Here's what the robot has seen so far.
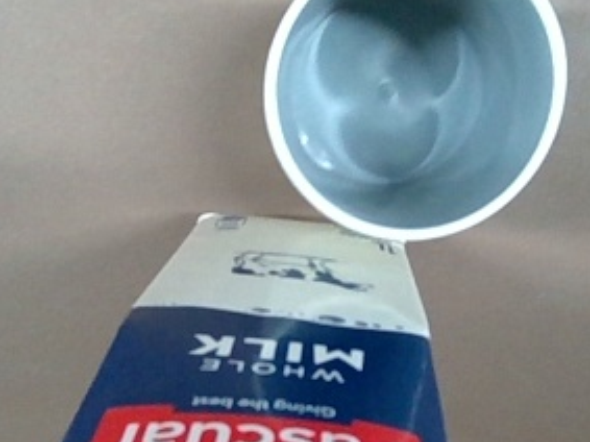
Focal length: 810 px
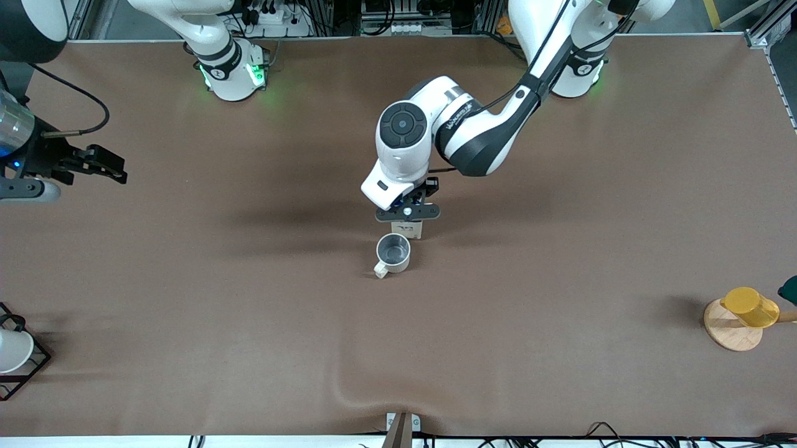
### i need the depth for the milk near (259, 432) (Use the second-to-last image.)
About 129 millimeters.

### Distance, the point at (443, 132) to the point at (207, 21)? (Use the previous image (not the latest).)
About 99 millimeters.

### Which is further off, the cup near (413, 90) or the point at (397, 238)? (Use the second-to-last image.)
The cup near (413, 90).

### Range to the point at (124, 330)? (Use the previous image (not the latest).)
About 161 millimeters.

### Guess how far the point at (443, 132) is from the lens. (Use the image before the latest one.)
About 310 millimeters.

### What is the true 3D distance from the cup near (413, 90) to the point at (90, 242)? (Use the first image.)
About 143 millimeters.

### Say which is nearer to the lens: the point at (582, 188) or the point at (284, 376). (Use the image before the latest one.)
The point at (284, 376).

